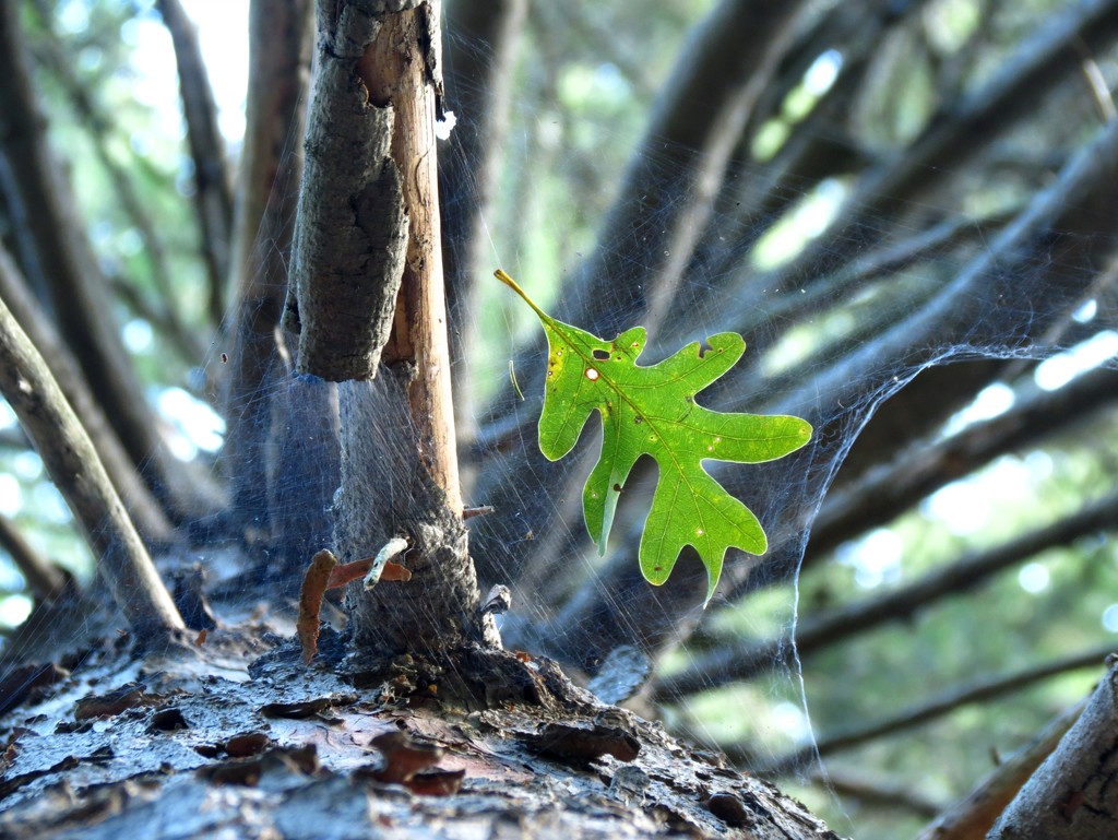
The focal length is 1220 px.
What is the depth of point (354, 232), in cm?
32.7
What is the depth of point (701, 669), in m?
0.516
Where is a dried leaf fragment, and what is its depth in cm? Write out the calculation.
Pixel: (313, 601)
Edges: (304, 661), (323, 548)
Apparent size = sqrt((323 - 304)^2 + (661 - 548)^2) = 115 px
Physical size ≈ 3.4 cm
Distance = focal length * physical size / apparent size = 1220 * 3.4 / 115 = 36.1 cm
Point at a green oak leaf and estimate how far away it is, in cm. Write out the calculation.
Pixel: (657, 435)
Edges: (499, 270), (760, 552)
Apparent size = sqrt((760 - 499)^2 + (552 - 270)^2) = 384 px
Physical size ≈ 13.5 cm
Distance = focal length * physical size / apparent size = 1220 * 13.5 / 384 = 42.9 cm
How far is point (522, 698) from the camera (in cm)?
37.3
